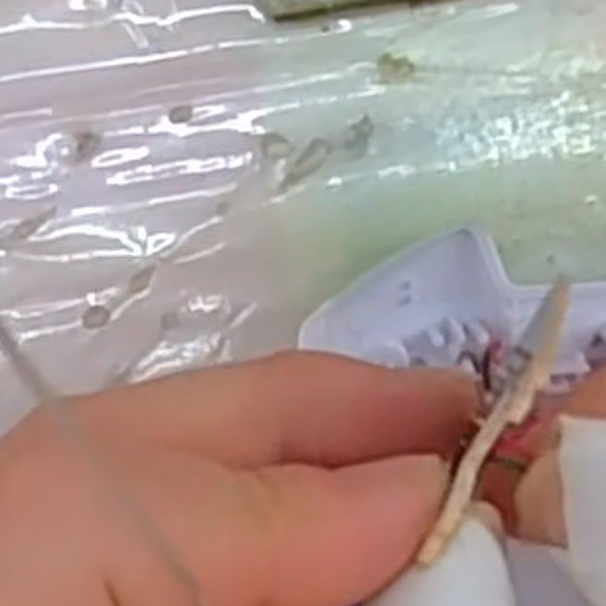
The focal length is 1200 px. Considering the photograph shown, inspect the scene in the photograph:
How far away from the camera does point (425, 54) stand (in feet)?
0.677

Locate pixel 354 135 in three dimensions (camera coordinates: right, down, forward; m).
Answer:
(0.009, -0.029, 0.206)

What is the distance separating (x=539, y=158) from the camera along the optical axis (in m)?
0.208

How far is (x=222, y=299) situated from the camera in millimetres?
206

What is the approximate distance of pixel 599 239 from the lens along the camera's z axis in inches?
8.25

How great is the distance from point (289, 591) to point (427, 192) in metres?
0.111

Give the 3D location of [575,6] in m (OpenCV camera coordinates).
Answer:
(0.047, -0.051, 0.207)

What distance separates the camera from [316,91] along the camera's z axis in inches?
8.10

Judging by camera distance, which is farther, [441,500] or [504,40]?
[504,40]

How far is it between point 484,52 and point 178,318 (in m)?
0.070

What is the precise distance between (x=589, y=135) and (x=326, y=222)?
4.7cm

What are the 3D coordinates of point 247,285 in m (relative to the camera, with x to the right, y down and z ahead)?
(-0.010, -0.003, 0.206)

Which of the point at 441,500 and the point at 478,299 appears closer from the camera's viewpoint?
the point at 441,500

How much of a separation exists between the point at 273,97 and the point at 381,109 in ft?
0.062

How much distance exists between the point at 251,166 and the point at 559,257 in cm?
5.5

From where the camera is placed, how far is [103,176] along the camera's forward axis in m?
0.204

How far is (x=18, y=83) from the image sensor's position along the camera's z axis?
0.660ft

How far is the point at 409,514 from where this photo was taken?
11.5 centimetres

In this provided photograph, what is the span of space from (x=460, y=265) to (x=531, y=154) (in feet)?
0.092

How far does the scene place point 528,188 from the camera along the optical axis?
0.208m
